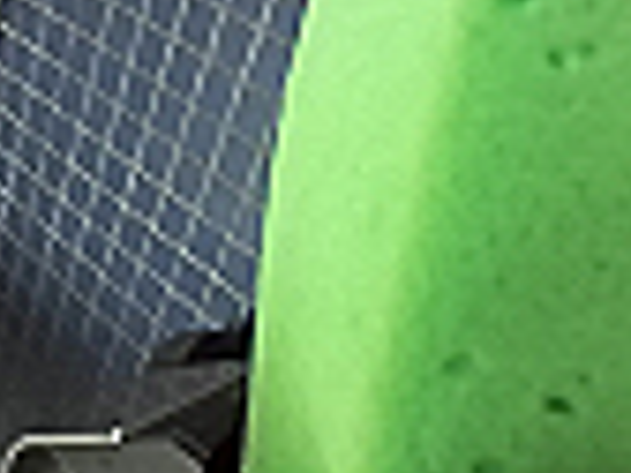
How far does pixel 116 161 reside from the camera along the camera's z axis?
0.783 metres

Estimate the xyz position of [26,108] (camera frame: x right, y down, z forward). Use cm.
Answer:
(-37.2, -16.4, 85.5)

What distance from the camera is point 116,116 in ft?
2.527

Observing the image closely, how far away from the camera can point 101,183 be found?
0.805 meters

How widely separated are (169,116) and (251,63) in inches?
4.91

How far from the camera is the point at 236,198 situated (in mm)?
695

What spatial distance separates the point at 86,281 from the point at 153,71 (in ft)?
0.966

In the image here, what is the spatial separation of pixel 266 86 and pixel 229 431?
14.11 inches

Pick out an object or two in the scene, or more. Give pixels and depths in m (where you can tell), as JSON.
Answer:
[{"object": "sponge", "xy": [589, 153]}, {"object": "dark blue tiled floor", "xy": [108, 153], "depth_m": 0.787}]

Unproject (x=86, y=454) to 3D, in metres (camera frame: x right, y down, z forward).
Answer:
(-0.158, 0.150, 0.446)

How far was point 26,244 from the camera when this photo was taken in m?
0.903

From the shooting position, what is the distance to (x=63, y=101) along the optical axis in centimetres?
81.4

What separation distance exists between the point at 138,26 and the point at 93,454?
0.477 metres

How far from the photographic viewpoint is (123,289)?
2.672 feet

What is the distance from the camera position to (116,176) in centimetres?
78.8
